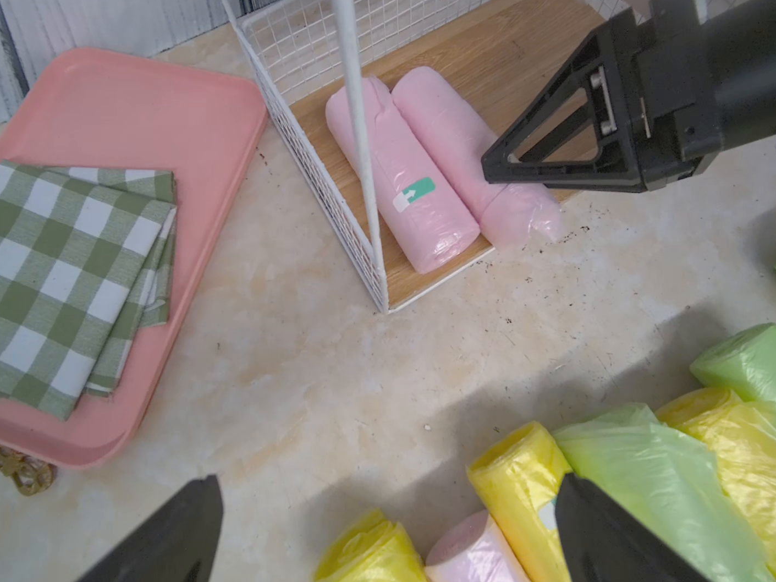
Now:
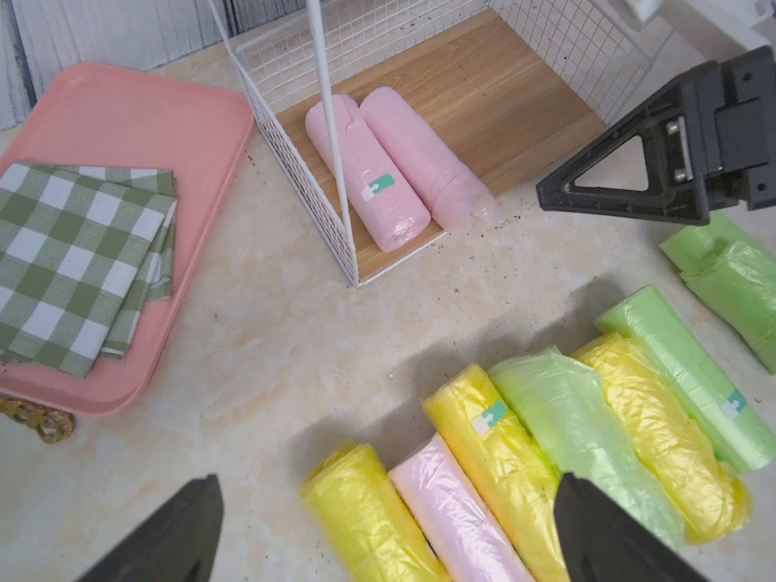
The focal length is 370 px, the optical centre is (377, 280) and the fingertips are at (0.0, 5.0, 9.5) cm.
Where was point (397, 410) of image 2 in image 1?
[434, 473]
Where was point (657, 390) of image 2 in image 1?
out of view
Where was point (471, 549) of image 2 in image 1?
out of view
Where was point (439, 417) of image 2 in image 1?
[492, 496]
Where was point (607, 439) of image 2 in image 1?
[733, 554]
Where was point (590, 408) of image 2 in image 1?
[706, 504]
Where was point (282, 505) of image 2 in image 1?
out of view
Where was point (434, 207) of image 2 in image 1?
[483, 217]
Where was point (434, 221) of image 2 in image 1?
[482, 236]
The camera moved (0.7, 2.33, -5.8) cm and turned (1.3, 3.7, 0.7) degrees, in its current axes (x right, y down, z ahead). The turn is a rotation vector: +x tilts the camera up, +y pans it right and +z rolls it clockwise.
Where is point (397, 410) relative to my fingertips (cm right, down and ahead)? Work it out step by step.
Match in image 1: (434, 473)
Lens distortion: small
Corrected for the turn = (434, 473) rotated by (-1.3, -3.7, -0.7) degrees = (413, 482)
Shift in y = 482 - 410 = 72 px
Pixels from centre = 482 - 280 = 202 px
Depth = (focal length · move down - pixels from centre · move ahead) / shift = (370 · 2.33 - 202 · (-5.8)) / 72 = (862.1 - (-1171.6)) / 72 = 2033.7 / 72 = 28.2 cm
Right of the camera ≈ 1.5 cm
Down from the camera ≈ 9.2 cm
Offset = (right, down, depth) - fingertips = (1.5, 9.2, 28.2) - (0.0, 5.0, 9.5) = (1.5, 4.2, 18.7) cm
Between the fingers? no
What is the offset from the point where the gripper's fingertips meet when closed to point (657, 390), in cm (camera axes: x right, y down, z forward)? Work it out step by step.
Match in image 1: out of view, so can't triangulate
Depth by eye ≈ 25.2 cm
Right of the camera ≈ 19.0 cm
Down from the camera ≈ 6.9 cm
Offset = (right, down, depth) - fingertips = (19.0, 6.9, 25.2) - (0.0, 5.0, 9.5) = (19.0, 1.9, 15.7) cm
Between the fingers? no
